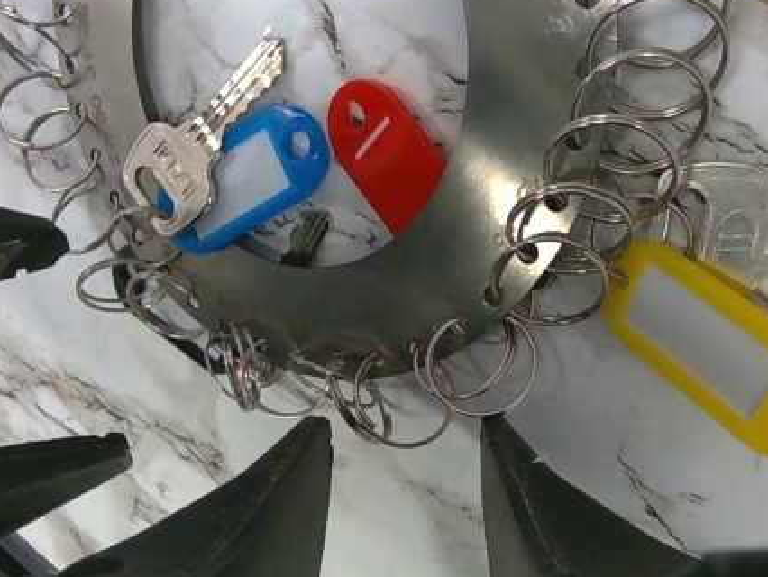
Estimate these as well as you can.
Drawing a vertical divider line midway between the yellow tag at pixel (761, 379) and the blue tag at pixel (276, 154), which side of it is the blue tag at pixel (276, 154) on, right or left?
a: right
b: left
b
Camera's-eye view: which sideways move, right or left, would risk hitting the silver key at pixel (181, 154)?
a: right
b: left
b
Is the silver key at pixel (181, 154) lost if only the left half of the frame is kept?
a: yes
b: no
b
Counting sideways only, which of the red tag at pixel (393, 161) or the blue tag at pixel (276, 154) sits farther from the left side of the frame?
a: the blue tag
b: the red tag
b
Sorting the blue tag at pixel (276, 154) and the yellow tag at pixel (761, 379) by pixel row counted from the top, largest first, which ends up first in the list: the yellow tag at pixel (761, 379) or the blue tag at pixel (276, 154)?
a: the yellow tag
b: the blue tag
a
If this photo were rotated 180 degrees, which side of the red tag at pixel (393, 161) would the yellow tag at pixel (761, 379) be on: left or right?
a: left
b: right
a
